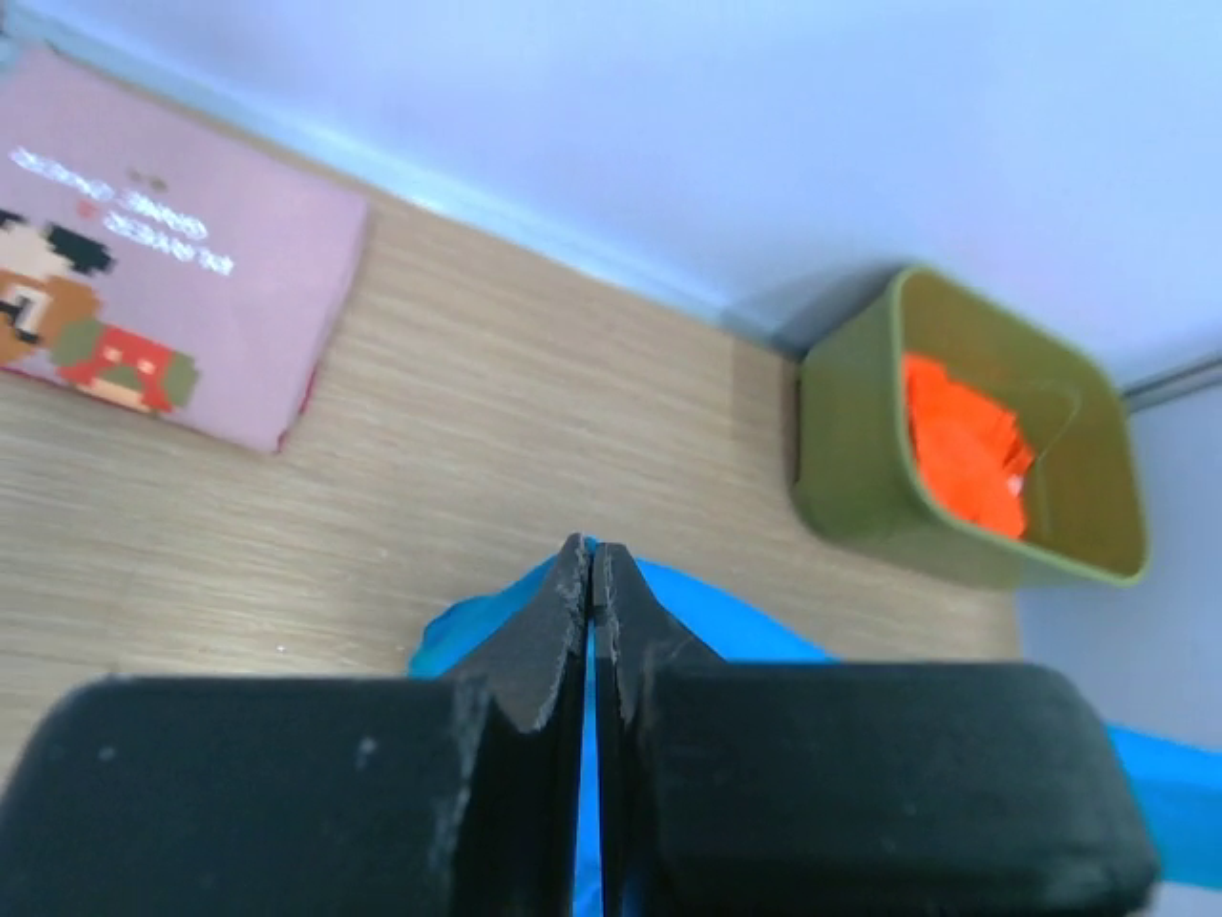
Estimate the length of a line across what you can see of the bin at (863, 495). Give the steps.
Actual size ≈ 39.9 cm
Opposite edges: (799, 380), (1136, 486)
Apparent size = sqrt((1136 - 799)^2 + (486 - 380)^2) = 353 px
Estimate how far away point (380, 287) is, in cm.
63.1
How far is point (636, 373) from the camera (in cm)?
73.8
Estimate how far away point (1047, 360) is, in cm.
86.3
